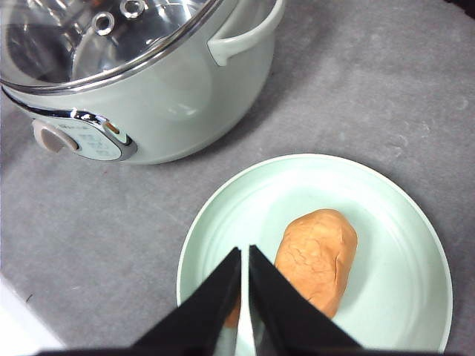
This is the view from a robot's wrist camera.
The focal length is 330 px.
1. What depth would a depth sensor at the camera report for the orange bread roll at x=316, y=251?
~225 mm
